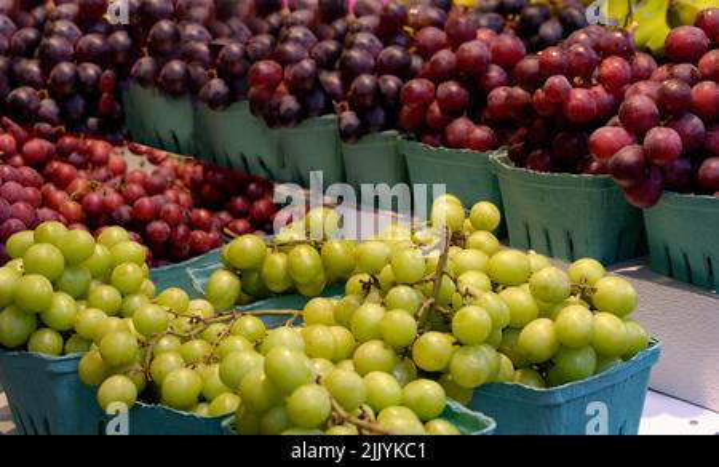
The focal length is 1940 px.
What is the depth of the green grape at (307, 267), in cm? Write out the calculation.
Edges: (305, 244), (305, 284)
Real size ~ 2.4 cm
Size in the image = 284 - 244 = 40 px
Distance = focal length * real size / size in the image = 1940 * 2.4 / 40 = 116.4 cm
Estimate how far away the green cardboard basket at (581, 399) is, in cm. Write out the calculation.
Edges: (467, 406), (660, 353)
Real size ~ 10.6 cm
Size in the image = sqrt((660 - 467)**2 + (406 - 353)**2) = 200 px
Distance = focal length * real size / size in the image = 1940 * 10.6 / 200 = 102.8 cm
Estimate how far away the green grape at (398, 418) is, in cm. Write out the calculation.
Edges: (376, 421), (421, 421)
Real size ~ 2.2 cm
Size in the image = 421 - 376 = 45 px
Distance = focal length * real size / size in the image = 1940 * 2.2 / 45 = 94.8 cm
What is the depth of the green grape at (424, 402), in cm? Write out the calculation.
Edges: (401, 399), (447, 399)
Real size ~ 2.3 cm
Size in the image = 447 - 401 = 46 px
Distance = focal length * real size / size in the image = 1940 * 2.3 / 46 = 97.0 cm
